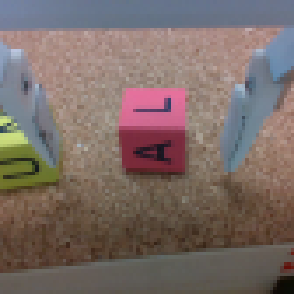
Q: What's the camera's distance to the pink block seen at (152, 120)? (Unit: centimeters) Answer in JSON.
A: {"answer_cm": 19.3}
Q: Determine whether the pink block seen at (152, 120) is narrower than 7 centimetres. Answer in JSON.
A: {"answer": true}
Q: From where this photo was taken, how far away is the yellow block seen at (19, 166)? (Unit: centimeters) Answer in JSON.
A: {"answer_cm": 19.9}
